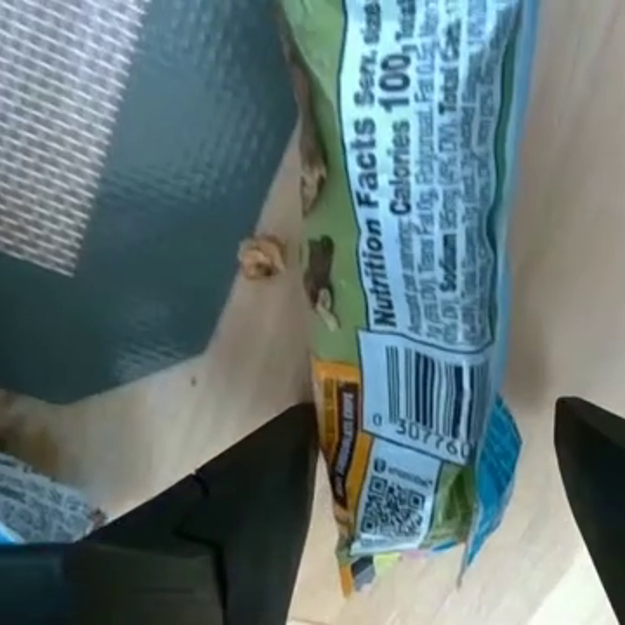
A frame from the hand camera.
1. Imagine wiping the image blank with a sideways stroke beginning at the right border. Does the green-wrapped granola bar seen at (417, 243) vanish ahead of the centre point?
yes
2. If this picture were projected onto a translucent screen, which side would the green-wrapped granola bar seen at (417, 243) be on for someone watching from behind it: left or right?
left
